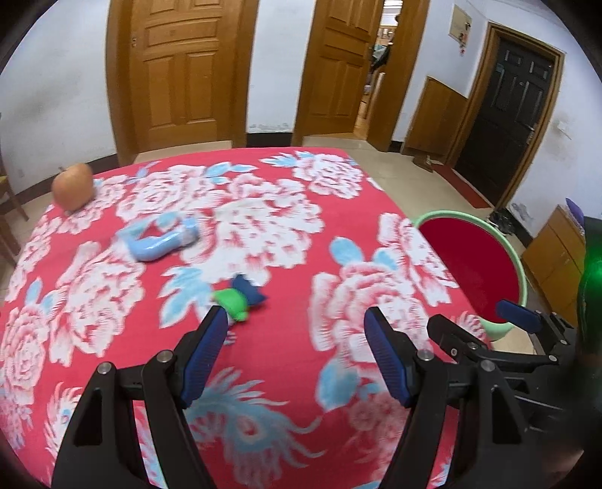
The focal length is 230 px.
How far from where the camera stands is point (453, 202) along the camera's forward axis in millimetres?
1549

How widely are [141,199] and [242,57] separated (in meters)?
1.391

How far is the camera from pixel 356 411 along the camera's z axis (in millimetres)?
121

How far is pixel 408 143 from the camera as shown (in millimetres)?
1936

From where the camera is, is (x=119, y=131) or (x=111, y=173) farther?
(x=119, y=131)

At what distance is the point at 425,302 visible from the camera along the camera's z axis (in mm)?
190

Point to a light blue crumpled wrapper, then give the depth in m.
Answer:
[160,241], 0.177 m

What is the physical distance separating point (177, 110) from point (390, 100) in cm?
177.4

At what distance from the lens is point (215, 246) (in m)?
0.202

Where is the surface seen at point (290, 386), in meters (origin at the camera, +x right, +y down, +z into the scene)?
(-0.005, 0.088, 0.130)

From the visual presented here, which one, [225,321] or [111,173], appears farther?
[111,173]

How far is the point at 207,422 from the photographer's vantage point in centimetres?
10.4

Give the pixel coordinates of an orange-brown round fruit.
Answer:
(72, 186)

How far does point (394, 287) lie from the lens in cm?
19.8

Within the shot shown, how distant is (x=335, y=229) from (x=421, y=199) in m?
1.519

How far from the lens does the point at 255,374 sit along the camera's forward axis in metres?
0.132

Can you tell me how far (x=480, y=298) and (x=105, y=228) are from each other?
24.61 inches

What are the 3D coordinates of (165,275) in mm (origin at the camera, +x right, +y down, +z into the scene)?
(-112, 22, 172)

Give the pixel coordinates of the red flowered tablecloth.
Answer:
(263, 233)
